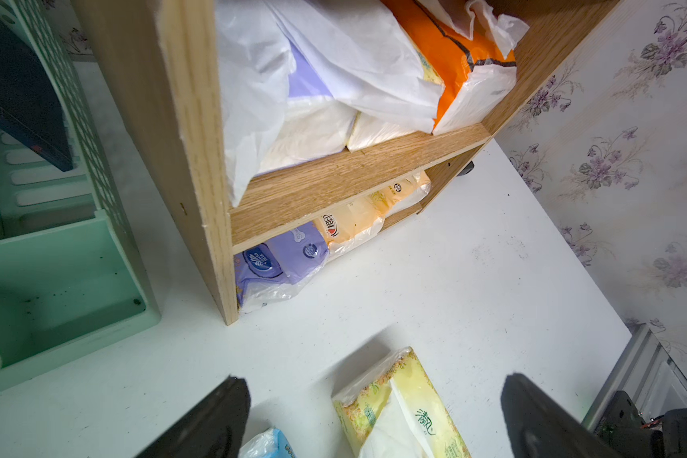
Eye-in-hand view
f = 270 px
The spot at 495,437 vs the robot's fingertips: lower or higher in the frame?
lower
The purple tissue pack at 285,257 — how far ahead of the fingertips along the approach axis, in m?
0.164
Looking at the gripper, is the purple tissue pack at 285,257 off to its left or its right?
left
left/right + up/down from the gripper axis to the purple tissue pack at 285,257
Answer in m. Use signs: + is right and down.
-0.091, 0.049
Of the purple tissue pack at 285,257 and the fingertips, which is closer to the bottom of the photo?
the fingertips
